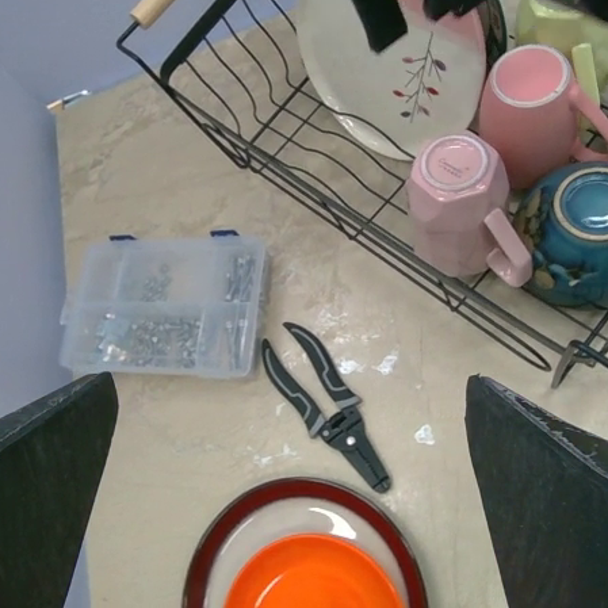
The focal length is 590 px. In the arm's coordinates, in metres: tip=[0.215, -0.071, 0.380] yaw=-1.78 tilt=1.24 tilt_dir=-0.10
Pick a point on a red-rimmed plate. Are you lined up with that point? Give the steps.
Red-rimmed plate: pixel (295, 505)
Going straight down, the gripper lands at: (441, 479)
Gap right in the image ≈ -0.123 m
Gap up in the image ≈ -0.020 m
Image right, in the arm's axes = (cos(yaw), sin(yaw)) = (cos(-1.78), sin(-1.78)) = (-0.208, -0.978)
Image up, in the arm's axes = (-sin(yaw), cos(yaw)) = (0.978, -0.208)
Move = gap right × image right + gap up × image up = -0.123 × (-0.208, -0.978) + (-0.020) × (0.978, -0.208) = (0.006, 0.124) m
New position = tip + move = (0.215, -0.071) + (0.006, 0.124) = (0.221, 0.053) m
Distance to move = √(0.006² + 0.124²) = 0.124 m
Lined up (within 0.02 m)? 0.124 ≥ 0.02, so no
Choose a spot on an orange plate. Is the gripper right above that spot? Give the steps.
Orange plate: pixel (308, 573)
Going straight down, the gripper lands at: (441, 479)
Gap right in the image ≈ -0.110 m
Gap up in the image ≈ -0.071 m
Image right, in the arm's axes = (cos(yaw), sin(yaw)) = (cos(-1.78), sin(-1.78)) = (-0.208, -0.978)
Image up, in the arm's axes = (-sin(yaw), cos(yaw)) = (0.978, -0.208)
Move = gap right × image right + gap up × image up = -0.110 × (-0.208, -0.978) + (-0.071) × (0.978, -0.208) = (-0.047, 0.122) m
New position = tip + move = (0.215, -0.071) + (-0.047, 0.122) = (0.168, 0.051) m
Distance to move = √((-0.047)² + 0.122²) = 0.131 m
Lined up (within 0.02 m)? 0.131 ≥ 0.02, so no
